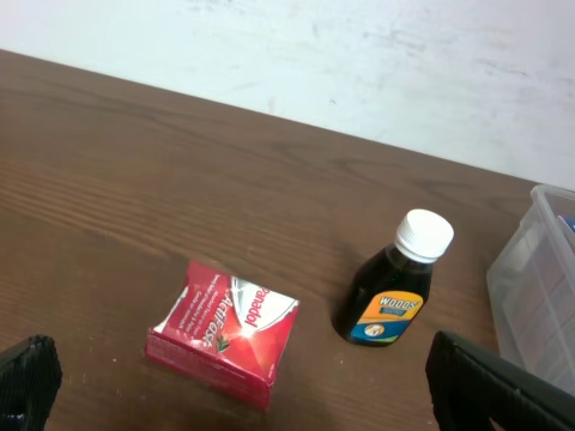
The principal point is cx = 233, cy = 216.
> How far and in which direction is the small dark bottle from the gripper's fingertips? Give it as x, y, z in cm using camera axes x right, y down, z forward.
(10.5, 2.2, 16.7)
